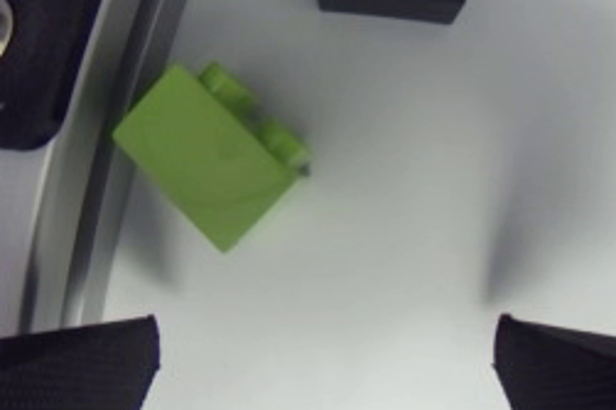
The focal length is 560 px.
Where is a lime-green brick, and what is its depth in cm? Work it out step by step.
Pixel: (222, 165)
Opposite edges: (152, 88), (268, 205)
Span in pixels = √((268 − 152)² + (205 − 88)²) = 165 px
Actual span ≈ 3.1 cm
Depth = focal length × actual span / span in pixels = 560 × 3.1 / 165 = 10.5 cm
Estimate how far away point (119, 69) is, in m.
0.111
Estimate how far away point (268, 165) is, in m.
0.098
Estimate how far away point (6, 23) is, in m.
0.084
